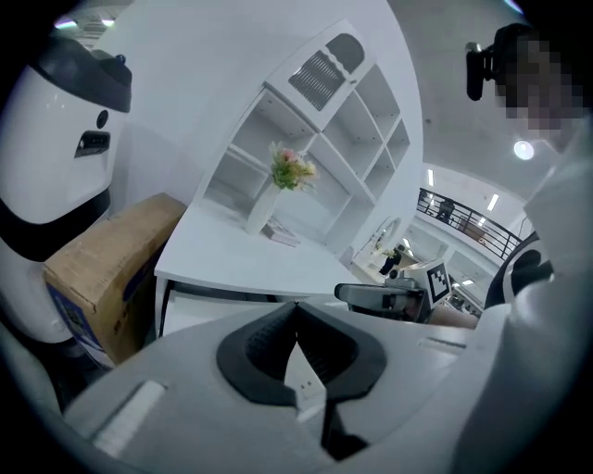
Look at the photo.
Prompt: Camera-to-spot at 321,243 range? Answer in centimeters. Digits only.
Response: 124.6

Prompt: If I drew a straight line from the spot at 356,253 to the spot at 321,243, how long would it be? Answer in centimeters. Digits only.
Response: 73.2

Prompt: how far away is the spot at 415,220 from the camera in this shot
Answer in centimeters. Digits only.
Response: 417.3

Prompt: Need to know if the spot at 273,288 is further from the camera than the spot at 356,253. Reply YES or NO.
Response: NO.

Prompt: which is deeper the spot at 221,118 or the spot at 275,165
Response: spot at 221,118

Prompt: What's the range from the camera to the spot at 228,303? Answer in centimeters. Digits only.
Response: 35.1

